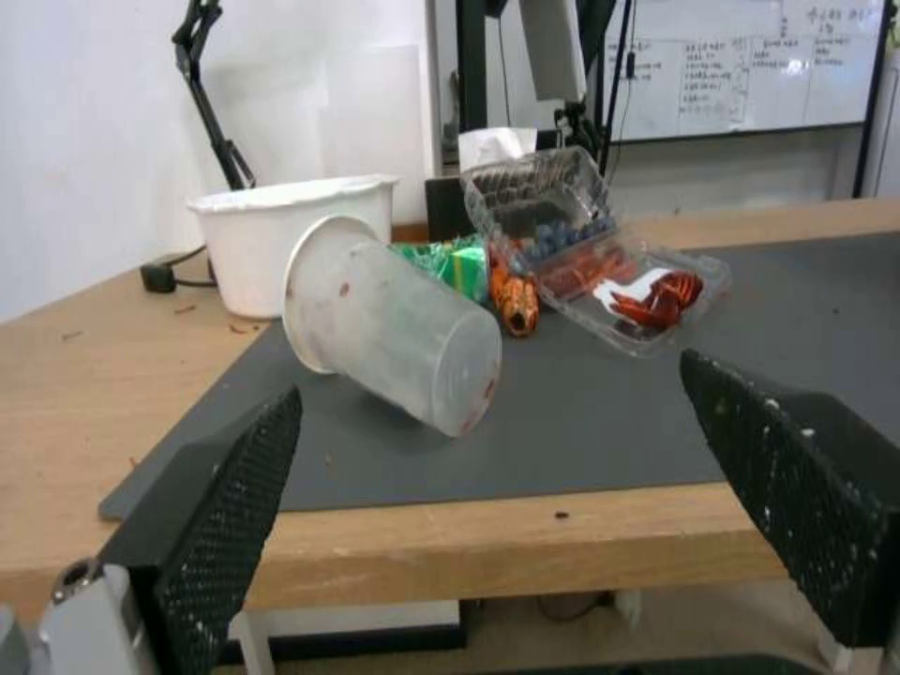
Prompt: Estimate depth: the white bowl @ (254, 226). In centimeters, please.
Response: Approximately 42.5 cm.

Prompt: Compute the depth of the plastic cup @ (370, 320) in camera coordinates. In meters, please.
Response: It's about 0.265 m away.

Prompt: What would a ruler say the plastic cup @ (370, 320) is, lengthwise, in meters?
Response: close to 0.152 m

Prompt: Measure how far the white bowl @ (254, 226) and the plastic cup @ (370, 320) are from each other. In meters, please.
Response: Somewhere around 0.221 m.

